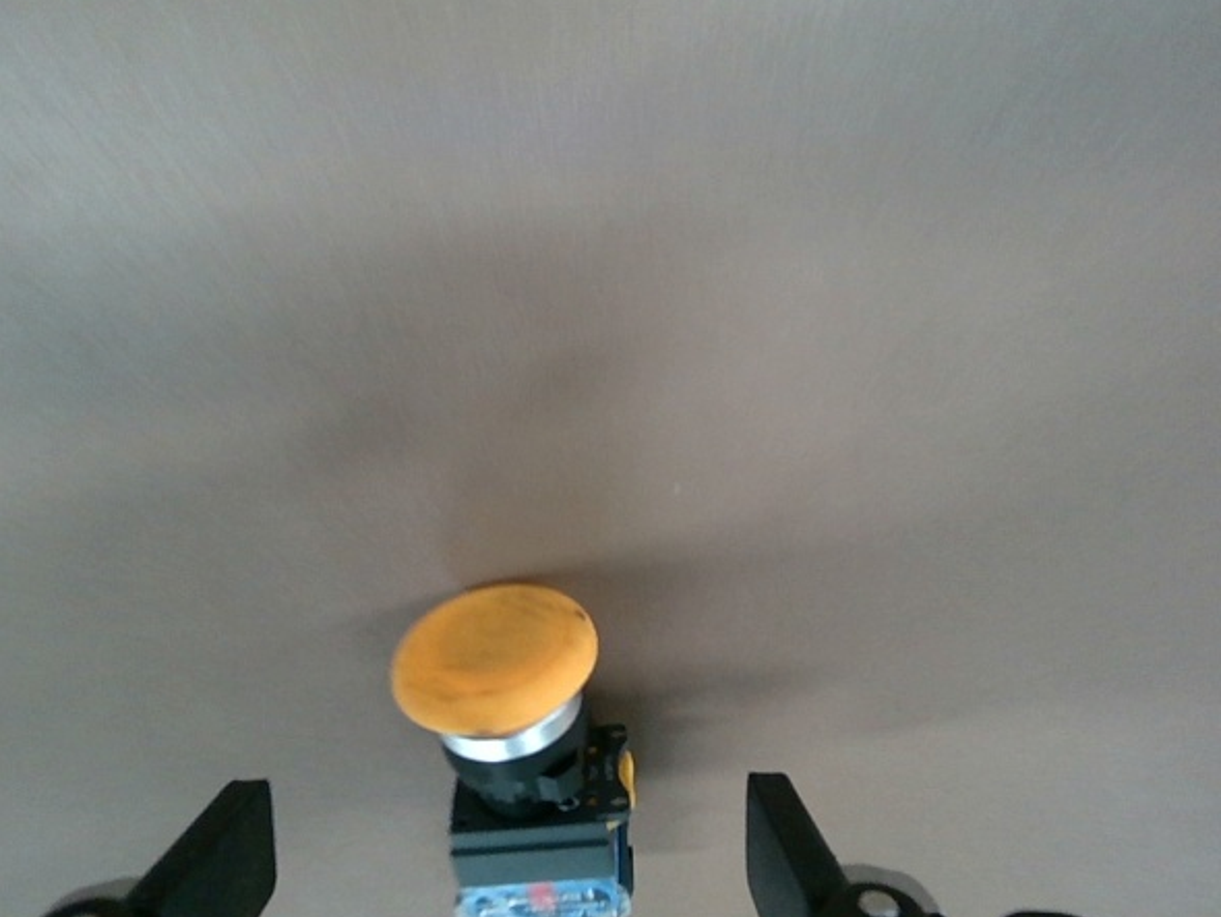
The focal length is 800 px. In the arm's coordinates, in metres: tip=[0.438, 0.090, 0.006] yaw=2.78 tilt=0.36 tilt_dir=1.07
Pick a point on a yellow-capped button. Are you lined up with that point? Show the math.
Yellow-capped button: at (497, 657)
Where the gripper would land: (515, 794)
Gap right in the image ≈ -0.001 m
Gap up in the image ≈ 0.036 m
Image right, in the arm's axes = (cos(yaw), sin(yaw)) = (cos(2.78), sin(2.78)) = (-0.935, 0.354)
Image up, in the arm's axes = (-sin(yaw), cos(yaw)) = (-0.354, -0.935)
Move = gap right * image right + gap up * image up = -0.001 * (-0.935, 0.354) + 0.036 * (-0.354, -0.935) = (-0.012, -0.034) m
Goal = tip + move = (0.438, 0.090) + (-0.012, -0.034) = (0.426, 0.056) m
Length of the move = sqrt((-0.012)^2 + (-0.034)^2) = 0.036 m
Lined up (within 0.02 m)? 0.036 >= 0.02, so no
